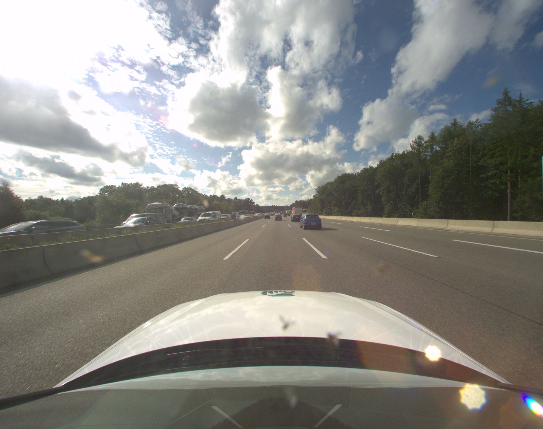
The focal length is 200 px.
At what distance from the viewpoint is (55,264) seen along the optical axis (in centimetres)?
566

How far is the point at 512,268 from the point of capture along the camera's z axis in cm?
531

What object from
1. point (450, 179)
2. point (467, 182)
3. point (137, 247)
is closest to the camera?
point (137, 247)

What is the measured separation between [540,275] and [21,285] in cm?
1192

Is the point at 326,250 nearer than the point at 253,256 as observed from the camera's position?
No

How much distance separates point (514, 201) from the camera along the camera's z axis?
106ft

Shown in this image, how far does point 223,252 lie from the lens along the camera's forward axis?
839 cm

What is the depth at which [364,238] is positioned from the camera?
12.2m

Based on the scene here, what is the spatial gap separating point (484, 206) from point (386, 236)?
46.7m

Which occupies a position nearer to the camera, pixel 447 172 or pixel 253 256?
pixel 253 256

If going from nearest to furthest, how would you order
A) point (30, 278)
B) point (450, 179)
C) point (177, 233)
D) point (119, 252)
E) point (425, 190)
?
point (30, 278)
point (119, 252)
point (177, 233)
point (450, 179)
point (425, 190)

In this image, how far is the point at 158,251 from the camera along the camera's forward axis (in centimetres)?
903

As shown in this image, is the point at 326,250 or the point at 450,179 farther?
the point at 450,179

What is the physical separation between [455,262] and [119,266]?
1013 centimetres

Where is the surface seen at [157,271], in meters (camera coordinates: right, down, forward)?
(-3.35, 1.63, 5.79)

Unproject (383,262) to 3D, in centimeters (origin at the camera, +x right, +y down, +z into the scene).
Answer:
(324, 147, 607)

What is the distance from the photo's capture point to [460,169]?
4653cm

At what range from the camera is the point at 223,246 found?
9896 millimetres

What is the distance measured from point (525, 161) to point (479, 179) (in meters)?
17.8

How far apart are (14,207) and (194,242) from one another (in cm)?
3375

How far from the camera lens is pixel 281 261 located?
6.58 metres

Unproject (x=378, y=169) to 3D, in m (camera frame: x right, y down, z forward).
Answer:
(35.53, -14.91, 69.66)

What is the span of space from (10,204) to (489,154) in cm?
7548
